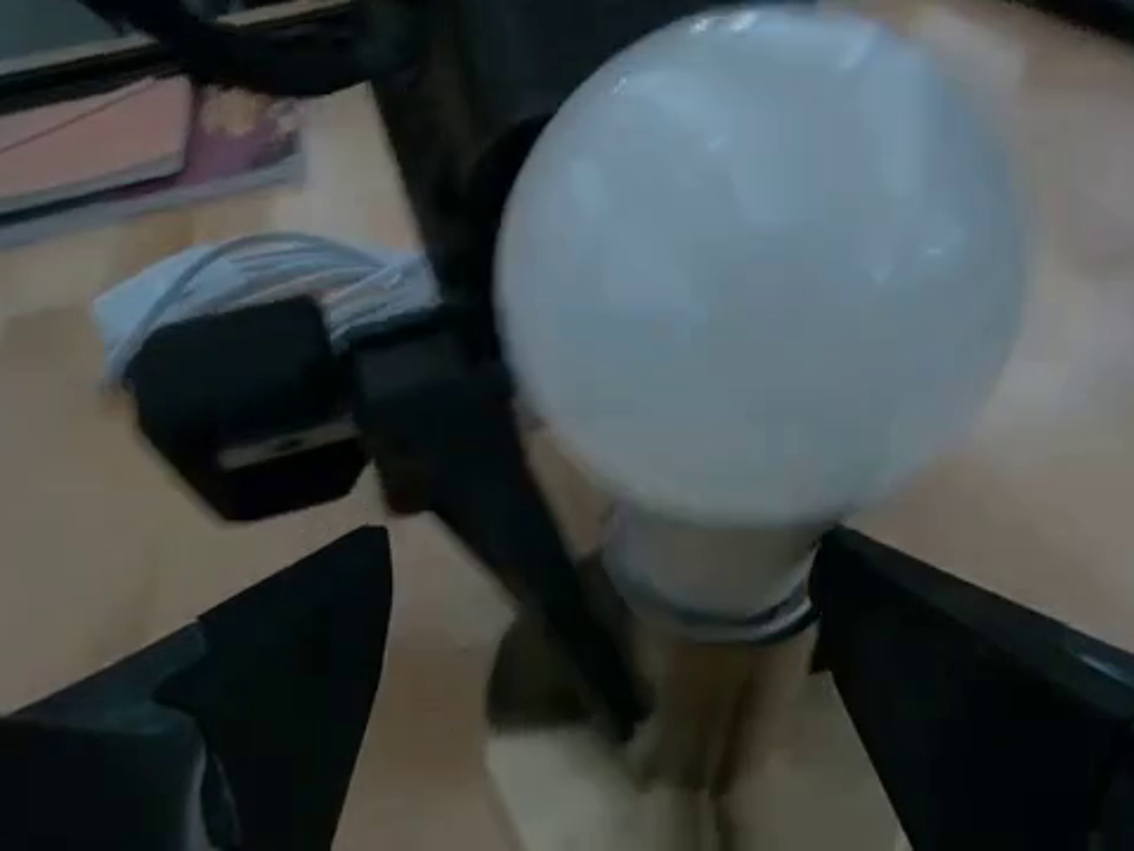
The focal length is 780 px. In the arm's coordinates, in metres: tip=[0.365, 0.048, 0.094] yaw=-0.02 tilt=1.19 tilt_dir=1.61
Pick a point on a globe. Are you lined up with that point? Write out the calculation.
Globe: pixel (757, 282)
Going straight down, the gripper lands at: (627, 816)
Error right in the image: about 0.017 m
Error up in the image: about -0.006 m (measured in the arm's xy plane; from this camera angle, the point appears above the landing spot)
Image right, in the arm's axes = (cos(yaw), sin(yaw)) = (cos(-0.02), sin(-0.02)) = (1.000, -0.020)
Image up, in the arm's axes = (-sin(yaw), cos(yaw)) = (0.020, 1.000)
Move = error right * image right + error up * image up = 0.017 * (1.000, -0.020) + (-0.006) * (0.020, 1.000) = (0.017, -0.006) m
Goal = tip + move = (0.365, 0.048) + (0.017, -0.006) = (0.382, 0.042) m
Length of the move = sqrt(0.017^2 + (-0.006)^2) = 0.018 m
Lined up (within 0.02 m)? 0.018 < 0.02, so yes
